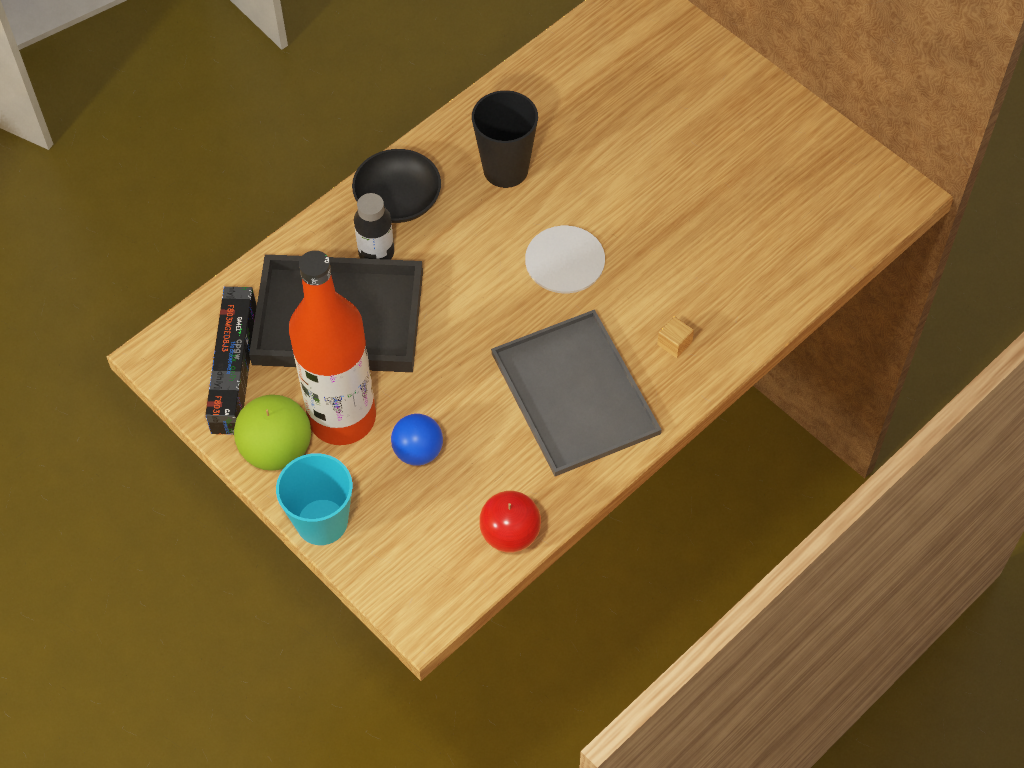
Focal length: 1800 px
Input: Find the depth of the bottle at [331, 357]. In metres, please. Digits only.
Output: 1.83
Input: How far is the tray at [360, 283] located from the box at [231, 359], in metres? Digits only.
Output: 0.19
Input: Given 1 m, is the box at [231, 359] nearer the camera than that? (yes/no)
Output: no
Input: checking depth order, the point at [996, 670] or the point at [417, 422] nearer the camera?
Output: point at [417, 422]
